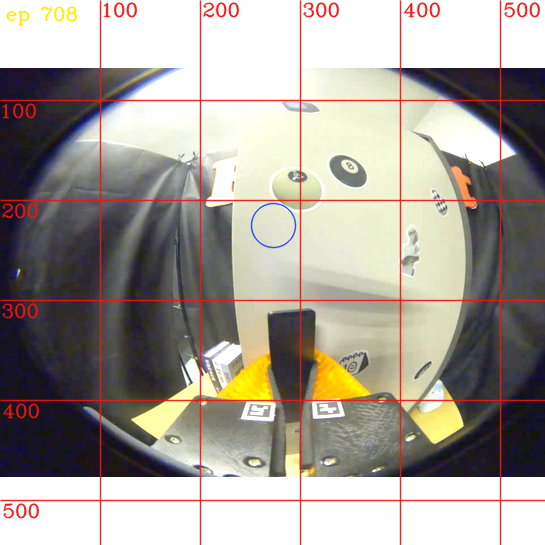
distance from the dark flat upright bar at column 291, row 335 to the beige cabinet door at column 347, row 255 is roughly 0.085 meters
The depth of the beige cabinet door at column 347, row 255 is 0.144 meters.
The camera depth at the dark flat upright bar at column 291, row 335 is 0.117 meters.
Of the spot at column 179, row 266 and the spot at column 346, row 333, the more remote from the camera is the spot at column 179, row 266.
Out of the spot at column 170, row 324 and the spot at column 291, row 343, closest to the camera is the spot at column 291, row 343.
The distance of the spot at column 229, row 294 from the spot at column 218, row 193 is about 0.532 meters.
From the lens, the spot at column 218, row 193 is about 0.774 meters away.
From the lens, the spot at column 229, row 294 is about 0.794 meters away.
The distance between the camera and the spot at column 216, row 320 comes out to 0.827 meters.
